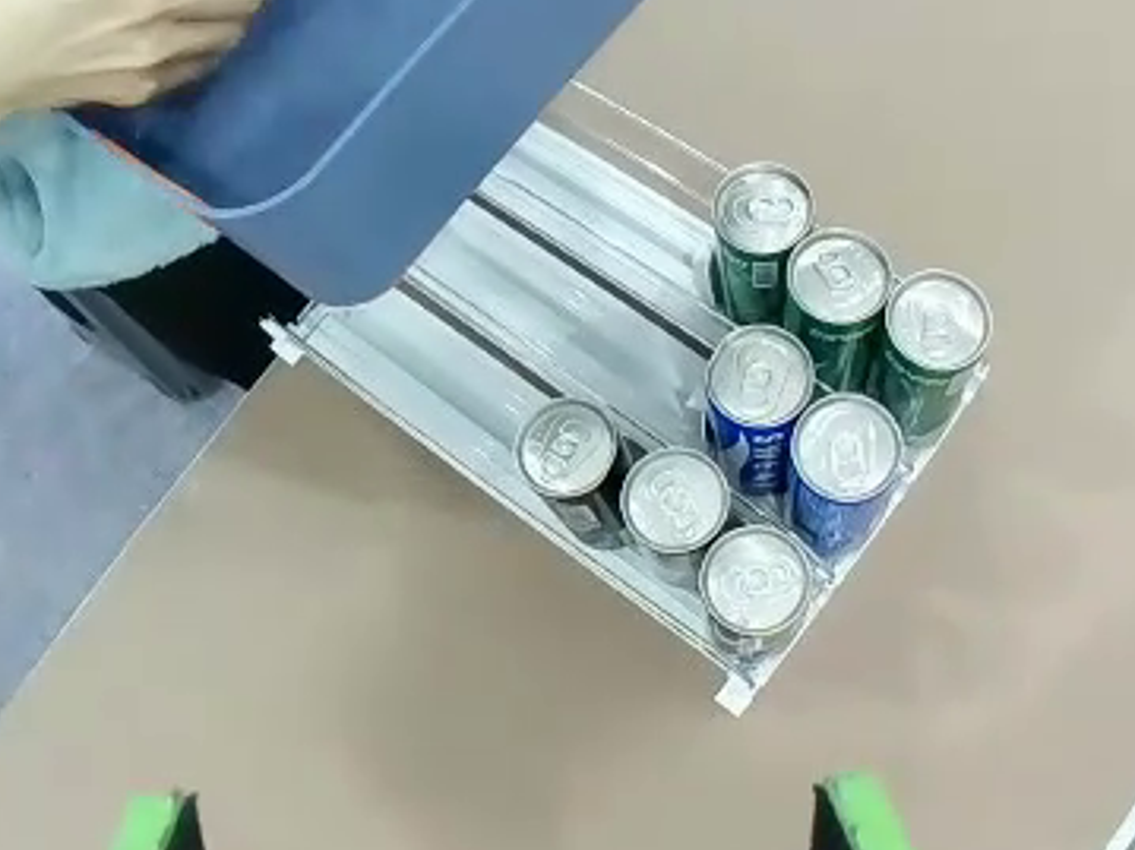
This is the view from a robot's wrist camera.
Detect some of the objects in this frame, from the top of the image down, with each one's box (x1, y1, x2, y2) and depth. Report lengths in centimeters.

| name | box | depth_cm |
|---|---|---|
| green soda can | [715, 164, 813, 325] | 55.0 |
| green soda can | [784, 231, 892, 392] | 53.1 |
| green soda can | [873, 272, 993, 442] | 51.4 |

